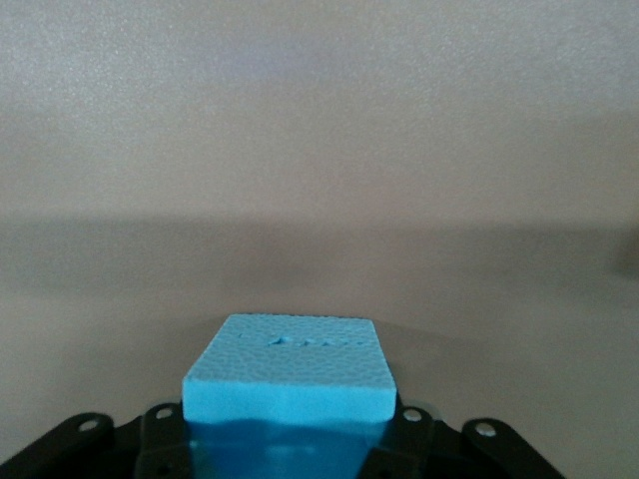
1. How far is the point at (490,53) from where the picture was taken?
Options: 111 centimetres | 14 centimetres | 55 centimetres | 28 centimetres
14 centimetres
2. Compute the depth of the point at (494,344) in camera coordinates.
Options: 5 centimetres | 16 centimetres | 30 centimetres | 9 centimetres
16 centimetres
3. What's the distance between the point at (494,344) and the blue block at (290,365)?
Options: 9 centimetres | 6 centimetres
9 centimetres
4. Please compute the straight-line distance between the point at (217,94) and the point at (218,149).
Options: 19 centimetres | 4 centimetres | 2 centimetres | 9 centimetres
2 centimetres
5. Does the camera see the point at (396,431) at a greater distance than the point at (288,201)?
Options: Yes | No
No
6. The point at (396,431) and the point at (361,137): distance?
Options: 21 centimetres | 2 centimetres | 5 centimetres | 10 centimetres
10 centimetres
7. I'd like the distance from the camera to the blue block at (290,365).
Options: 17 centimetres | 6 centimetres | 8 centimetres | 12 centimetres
12 centimetres
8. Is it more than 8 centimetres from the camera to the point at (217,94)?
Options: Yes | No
Yes
